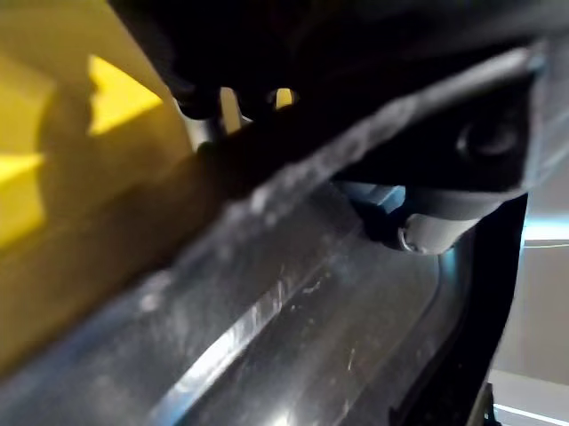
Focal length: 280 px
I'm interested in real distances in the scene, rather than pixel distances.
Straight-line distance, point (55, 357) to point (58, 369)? about 4mm
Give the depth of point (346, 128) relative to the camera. about 72mm
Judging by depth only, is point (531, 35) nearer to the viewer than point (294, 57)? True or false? true
